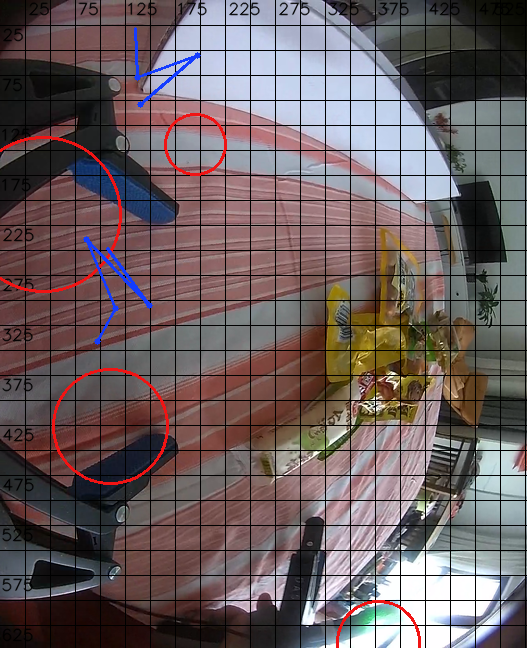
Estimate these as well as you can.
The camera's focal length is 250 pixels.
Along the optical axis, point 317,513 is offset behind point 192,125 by 7.9 centimetres.
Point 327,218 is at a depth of 18.3 centimetres.
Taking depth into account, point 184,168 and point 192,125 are 3.7 centimetres apart.
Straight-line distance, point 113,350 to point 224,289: 6.4 centimetres.
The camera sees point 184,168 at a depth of 11.3 centimetres.
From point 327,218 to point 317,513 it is 27.5 centimetres.
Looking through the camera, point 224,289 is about 13.1 centimetres away.
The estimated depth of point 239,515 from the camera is 13.8 centimetres.
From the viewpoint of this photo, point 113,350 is 9.9 centimetres away.
